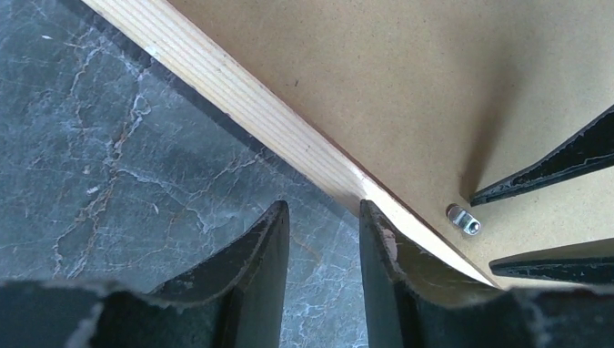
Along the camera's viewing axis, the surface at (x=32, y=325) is 0.034m out.
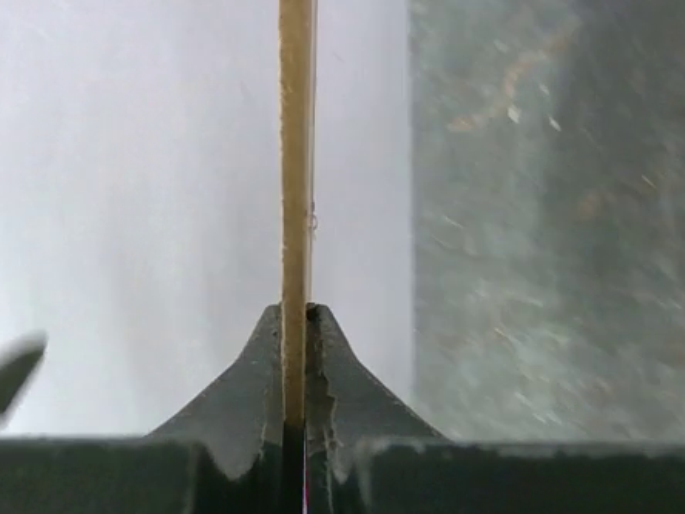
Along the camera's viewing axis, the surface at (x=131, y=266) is 0.672m out.
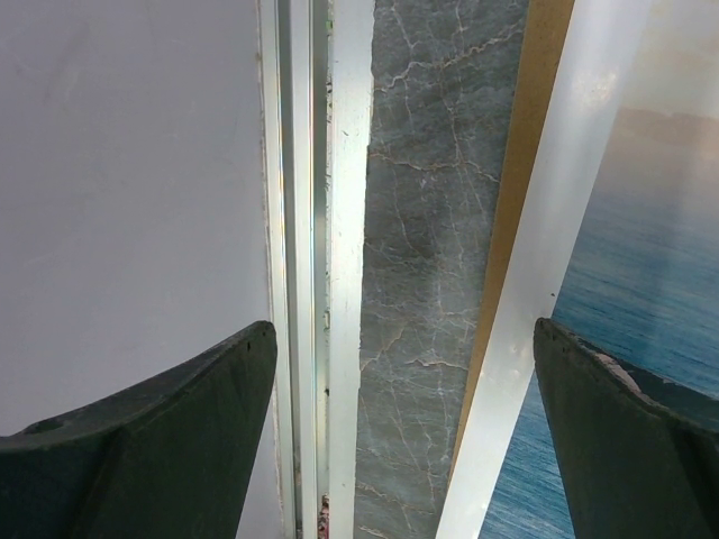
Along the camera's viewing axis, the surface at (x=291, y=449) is 0.298m out.
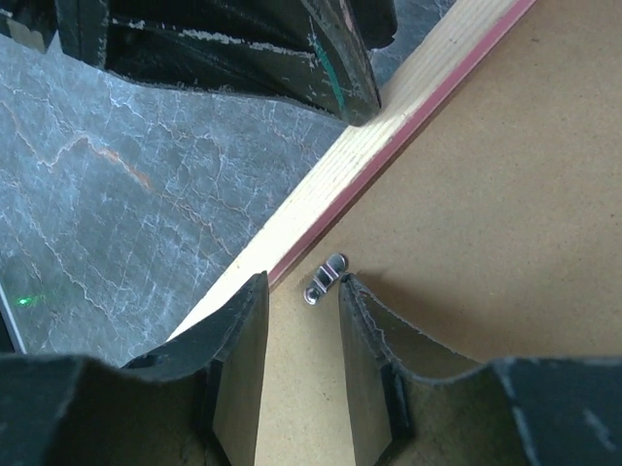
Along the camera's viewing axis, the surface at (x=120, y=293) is 0.238m out.
